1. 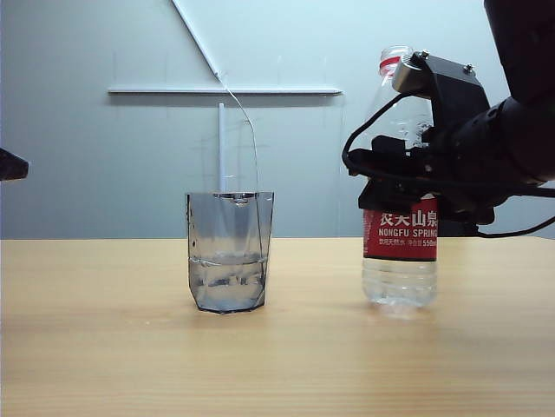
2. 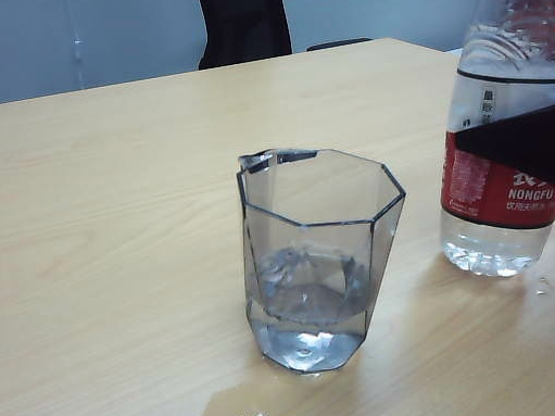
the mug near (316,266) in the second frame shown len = 12.1cm
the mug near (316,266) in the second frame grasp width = 7.0cm
